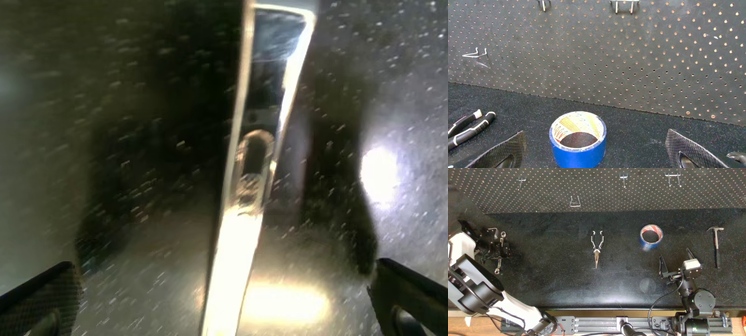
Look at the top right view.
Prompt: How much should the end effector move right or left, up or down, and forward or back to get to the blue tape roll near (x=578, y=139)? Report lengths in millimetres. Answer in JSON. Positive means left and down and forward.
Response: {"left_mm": 36, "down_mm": 156, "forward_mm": 134}

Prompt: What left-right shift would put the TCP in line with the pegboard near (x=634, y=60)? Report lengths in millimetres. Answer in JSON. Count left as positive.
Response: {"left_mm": -77}

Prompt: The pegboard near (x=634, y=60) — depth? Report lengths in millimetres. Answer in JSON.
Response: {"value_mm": 323}

